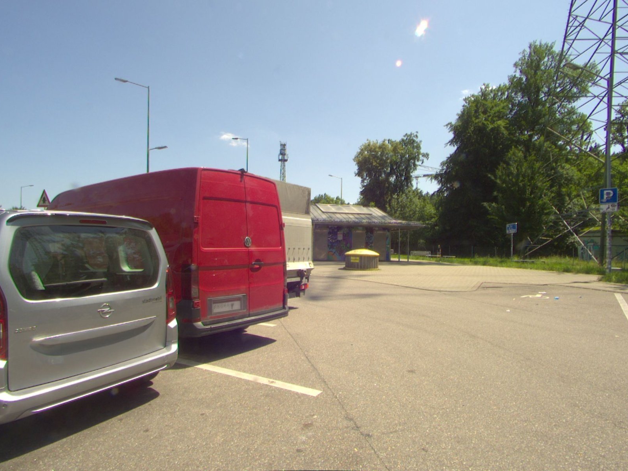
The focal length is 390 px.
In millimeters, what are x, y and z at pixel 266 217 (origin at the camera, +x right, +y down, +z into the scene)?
(-723, -265, 5900)

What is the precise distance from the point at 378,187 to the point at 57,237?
210 feet

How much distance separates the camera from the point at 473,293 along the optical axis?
12.2 metres

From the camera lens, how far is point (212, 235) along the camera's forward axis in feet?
16.6

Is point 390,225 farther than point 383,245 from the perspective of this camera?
No

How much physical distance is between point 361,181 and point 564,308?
6005 cm

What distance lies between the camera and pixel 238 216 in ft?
17.8

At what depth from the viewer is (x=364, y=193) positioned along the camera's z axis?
64847 mm

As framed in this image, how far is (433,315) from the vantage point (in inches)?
332

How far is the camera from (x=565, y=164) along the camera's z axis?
164 ft

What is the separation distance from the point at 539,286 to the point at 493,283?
157 centimetres

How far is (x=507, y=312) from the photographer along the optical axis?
8.73 metres

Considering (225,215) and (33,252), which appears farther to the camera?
(225,215)

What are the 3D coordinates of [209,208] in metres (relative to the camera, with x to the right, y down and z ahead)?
(-1.37, -0.34, 5.07)

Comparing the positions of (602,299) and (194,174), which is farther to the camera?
(602,299)

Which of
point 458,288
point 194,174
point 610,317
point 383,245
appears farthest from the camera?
point 383,245

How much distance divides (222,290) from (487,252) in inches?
1976

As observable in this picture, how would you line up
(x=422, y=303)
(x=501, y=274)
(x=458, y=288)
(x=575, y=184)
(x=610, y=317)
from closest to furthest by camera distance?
1. (x=610, y=317)
2. (x=422, y=303)
3. (x=458, y=288)
4. (x=501, y=274)
5. (x=575, y=184)

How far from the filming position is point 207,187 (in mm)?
5063

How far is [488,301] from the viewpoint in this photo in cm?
1051

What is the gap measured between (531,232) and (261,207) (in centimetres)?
3286

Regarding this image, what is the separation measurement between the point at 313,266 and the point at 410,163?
189 ft

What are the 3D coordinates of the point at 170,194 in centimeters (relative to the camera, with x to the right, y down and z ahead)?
(-194, -53, 520)
